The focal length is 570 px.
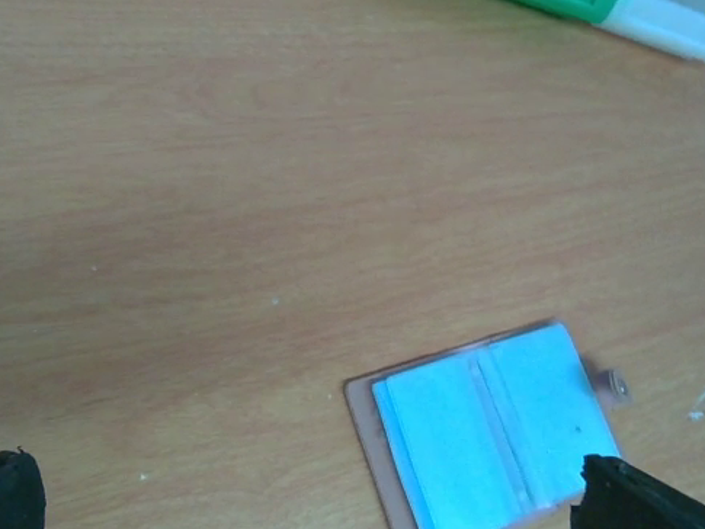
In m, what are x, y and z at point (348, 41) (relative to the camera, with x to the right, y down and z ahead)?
(-0.004, -0.156, 0.404)

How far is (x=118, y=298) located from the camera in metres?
0.29

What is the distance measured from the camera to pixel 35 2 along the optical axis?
33.5 cm

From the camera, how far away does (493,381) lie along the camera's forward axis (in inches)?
13.46

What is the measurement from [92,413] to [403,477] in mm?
165

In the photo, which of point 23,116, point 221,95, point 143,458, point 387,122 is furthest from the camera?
point 387,122

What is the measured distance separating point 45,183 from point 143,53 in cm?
10.7

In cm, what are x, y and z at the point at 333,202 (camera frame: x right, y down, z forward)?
(-1.2, -3.8, 35.4)

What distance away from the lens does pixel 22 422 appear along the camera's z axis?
25.6 cm

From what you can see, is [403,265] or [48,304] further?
[403,265]

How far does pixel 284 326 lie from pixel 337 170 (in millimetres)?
109

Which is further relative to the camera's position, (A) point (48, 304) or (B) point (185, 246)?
(B) point (185, 246)

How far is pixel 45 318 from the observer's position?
275 millimetres

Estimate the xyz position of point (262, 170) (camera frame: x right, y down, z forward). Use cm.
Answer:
(-5.5, -5.7, 34.6)

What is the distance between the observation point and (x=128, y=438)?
0.27 meters

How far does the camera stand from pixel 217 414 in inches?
11.32

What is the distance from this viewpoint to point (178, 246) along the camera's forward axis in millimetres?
311

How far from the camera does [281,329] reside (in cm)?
31.5

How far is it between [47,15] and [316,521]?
0.33 m

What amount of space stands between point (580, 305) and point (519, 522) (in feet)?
0.48

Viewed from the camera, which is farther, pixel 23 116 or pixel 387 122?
pixel 387 122

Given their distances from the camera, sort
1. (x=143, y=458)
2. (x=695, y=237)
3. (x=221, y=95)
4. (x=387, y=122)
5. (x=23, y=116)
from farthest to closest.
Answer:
(x=695, y=237), (x=387, y=122), (x=221, y=95), (x=23, y=116), (x=143, y=458)

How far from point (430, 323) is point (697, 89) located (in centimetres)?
34.4
